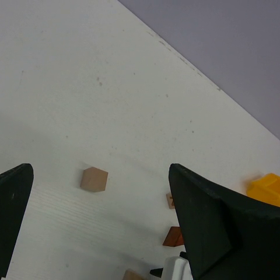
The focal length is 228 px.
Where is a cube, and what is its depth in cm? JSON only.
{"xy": [94, 178], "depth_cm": 35.8}
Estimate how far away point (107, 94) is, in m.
0.45
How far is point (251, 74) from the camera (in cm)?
61.1
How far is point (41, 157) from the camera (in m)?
0.34
